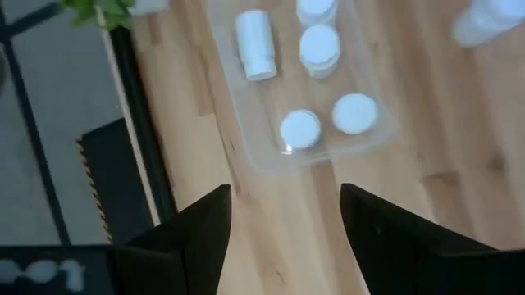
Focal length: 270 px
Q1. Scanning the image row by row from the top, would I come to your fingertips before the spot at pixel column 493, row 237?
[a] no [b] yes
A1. b

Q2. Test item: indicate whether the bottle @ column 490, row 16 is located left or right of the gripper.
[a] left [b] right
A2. b

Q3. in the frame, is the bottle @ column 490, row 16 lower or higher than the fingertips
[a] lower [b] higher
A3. b

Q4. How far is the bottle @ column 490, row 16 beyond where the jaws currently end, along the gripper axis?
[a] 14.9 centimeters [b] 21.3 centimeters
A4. a

